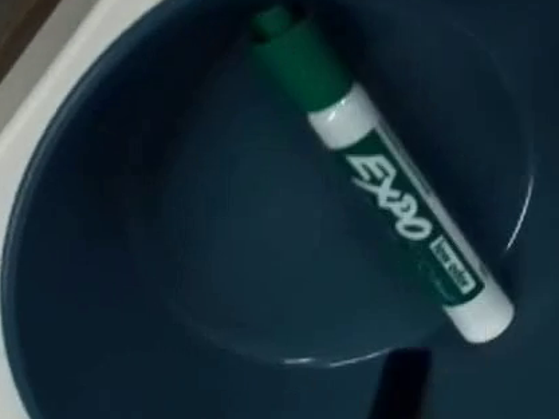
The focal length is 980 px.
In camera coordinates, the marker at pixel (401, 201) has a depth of 27.1 cm.
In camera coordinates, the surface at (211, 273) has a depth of 29.5 cm.
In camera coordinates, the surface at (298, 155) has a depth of 28.5 cm.
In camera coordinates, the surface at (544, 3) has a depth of 24.2 cm.
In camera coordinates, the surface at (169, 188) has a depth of 28.1 cm.
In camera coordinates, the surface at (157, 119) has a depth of 26.9 cm.
